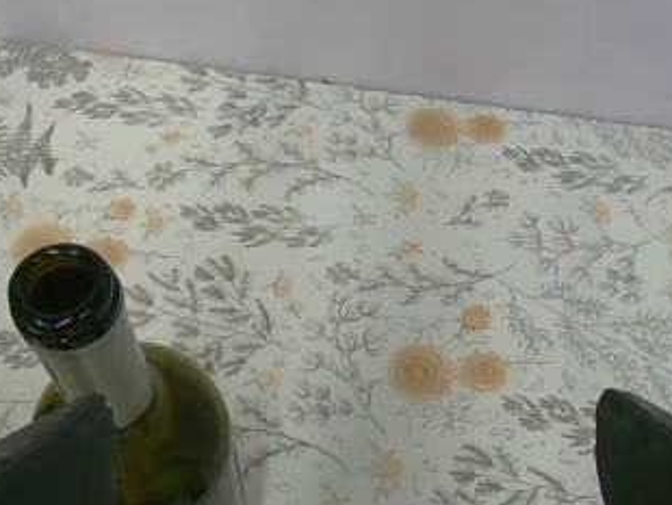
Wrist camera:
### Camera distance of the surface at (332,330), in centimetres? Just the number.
54.8

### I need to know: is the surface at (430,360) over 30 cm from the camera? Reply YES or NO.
YES

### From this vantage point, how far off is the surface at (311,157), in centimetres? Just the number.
62.5

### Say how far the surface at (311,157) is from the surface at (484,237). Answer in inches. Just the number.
5.5

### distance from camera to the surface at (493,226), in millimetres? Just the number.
599

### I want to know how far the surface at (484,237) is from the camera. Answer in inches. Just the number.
23.3

